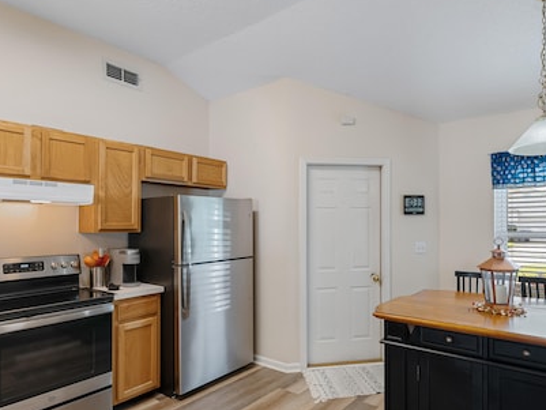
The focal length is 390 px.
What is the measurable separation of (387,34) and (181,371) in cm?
305

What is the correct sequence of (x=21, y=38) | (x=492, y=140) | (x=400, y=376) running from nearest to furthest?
(x=400, y=376), (x=21, y=38), (x=492, y=140)

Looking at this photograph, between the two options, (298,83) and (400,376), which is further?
(298,83)

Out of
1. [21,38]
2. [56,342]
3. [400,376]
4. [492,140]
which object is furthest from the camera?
[492,140]

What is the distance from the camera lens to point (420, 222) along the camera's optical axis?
13.0 ft

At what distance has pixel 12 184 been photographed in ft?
8.53

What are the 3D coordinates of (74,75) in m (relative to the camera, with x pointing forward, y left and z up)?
(3.44, 1.59, 1.04)

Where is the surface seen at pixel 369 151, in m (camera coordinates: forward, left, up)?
(3.89, -0.99, 0.53)

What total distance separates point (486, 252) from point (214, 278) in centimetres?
270

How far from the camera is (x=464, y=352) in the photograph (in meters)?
1.83

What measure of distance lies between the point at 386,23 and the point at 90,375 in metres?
3.21

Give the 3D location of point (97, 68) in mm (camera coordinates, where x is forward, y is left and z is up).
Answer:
(3583, 1469, 1148)

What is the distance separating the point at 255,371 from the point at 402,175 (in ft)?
8.03

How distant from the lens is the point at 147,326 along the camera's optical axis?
3.24 meters

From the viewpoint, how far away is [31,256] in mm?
3070

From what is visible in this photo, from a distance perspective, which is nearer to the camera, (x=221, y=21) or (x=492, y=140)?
(x=221, y=21)

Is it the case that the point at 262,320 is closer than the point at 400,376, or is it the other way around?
the point at 400,376

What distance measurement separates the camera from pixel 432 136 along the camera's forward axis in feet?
13.4

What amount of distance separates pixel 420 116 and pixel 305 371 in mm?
2822

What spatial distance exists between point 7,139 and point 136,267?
1.32 metres

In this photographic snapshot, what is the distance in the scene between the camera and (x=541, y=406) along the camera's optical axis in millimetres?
1592

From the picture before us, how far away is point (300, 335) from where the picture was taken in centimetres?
368

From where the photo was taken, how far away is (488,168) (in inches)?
149
